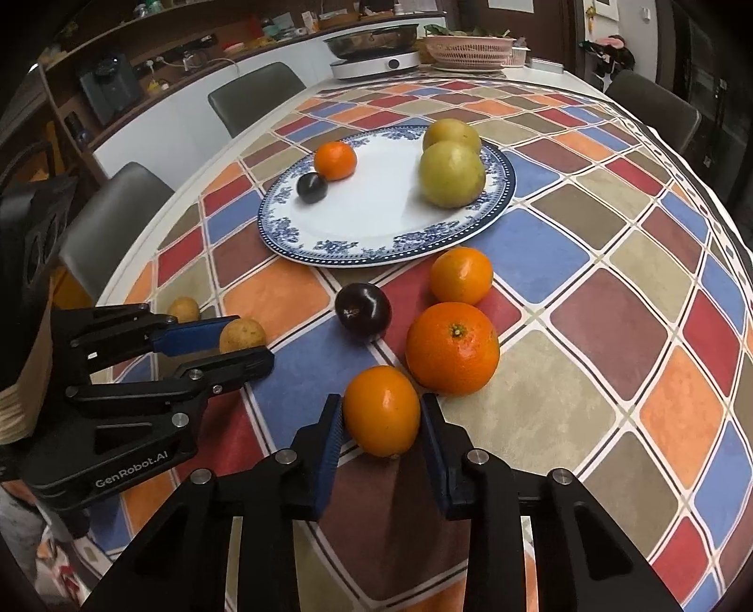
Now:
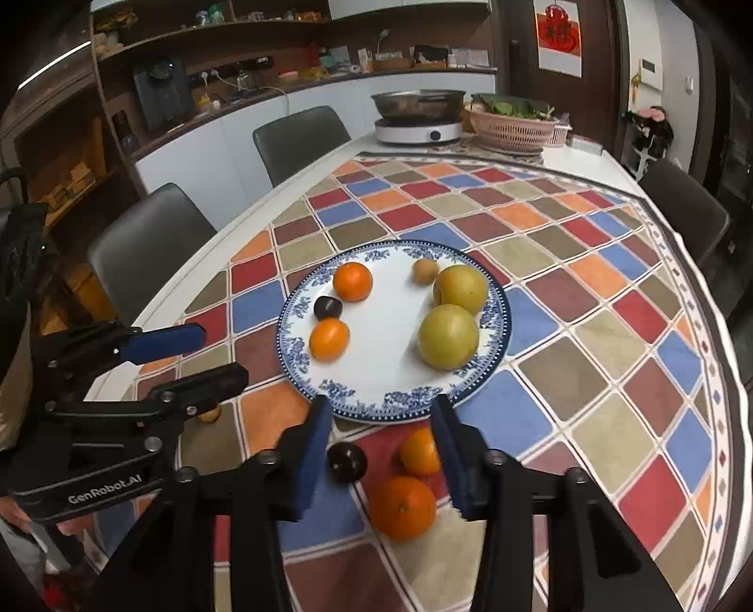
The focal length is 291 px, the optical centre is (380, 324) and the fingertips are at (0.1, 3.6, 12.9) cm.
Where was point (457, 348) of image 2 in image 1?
[464, 173]
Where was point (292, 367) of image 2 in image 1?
[279, 241]
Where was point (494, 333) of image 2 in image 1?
[497, 175]
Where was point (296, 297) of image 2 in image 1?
[276, 190]
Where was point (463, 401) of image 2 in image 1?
[484, 228]
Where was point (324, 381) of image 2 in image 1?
[319, 243]
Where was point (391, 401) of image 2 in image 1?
[403, 241]
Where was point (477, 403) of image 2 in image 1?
[500, 234]
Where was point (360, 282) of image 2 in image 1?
[344, 156]
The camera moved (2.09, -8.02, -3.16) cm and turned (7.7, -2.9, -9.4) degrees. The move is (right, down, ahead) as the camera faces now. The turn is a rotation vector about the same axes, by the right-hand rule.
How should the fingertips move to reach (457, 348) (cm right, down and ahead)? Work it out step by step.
Match in image 1: (464, 173)
Lens distortion: too large to triangulate
Depth ≈ 20.2 cm
Right of the camera ≈ 5.5 cm
Down from the camera ≈ 1.7 cm
From the fingertips = (right, down, depth) - fingertips = (5.5, 1.7, 20.2) - (0.1, 3.6, 12.9) = (5.4, -1.9, 7.3) cm
Between the fingers? no
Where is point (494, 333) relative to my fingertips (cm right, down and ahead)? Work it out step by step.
Match in image 1: (497, 175)
Lens distortion: too large to triangulate
Depth ≈ 23.2 cm
Right of the camera ≈ 9.6 cm
Down from the camera ≈ 0.7 cm
From the fingertips = (right, down, depth) - fingertips = (9.6, 0.7, 23.2) - (0.1, 3.6, 12.9) = (9.5, -2.9, 10.3) cm
Between the fingers? no
